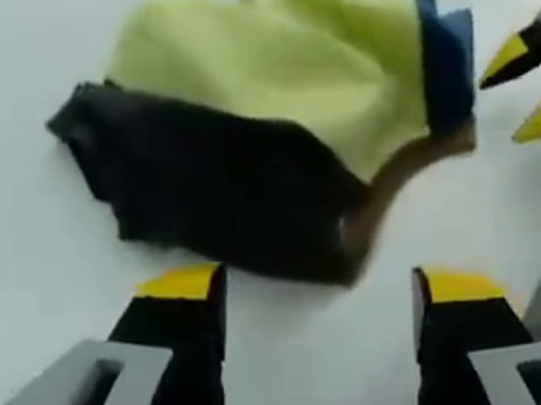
> Which sits closer to the camera, the surface at 53,17 or the surface at 272,112, in this frame?
the surface at 272,112
> Need to know if the surface at 278,139 is further from the camera than the surface at 367,2.
no
> In terms of depth, which comes first from the camera: the surface at 125,97 or the surface at 359,305?
the surface at 125,97
> The surface at 485,17 — depth, in metres?
0.314 meters
> The surface at 278,139 from the surface at 272,112, distance, in metres?
0.016 meters
> Distance from the surface at 53,17 to the surface at 367,2, in metres?
0.305 meters
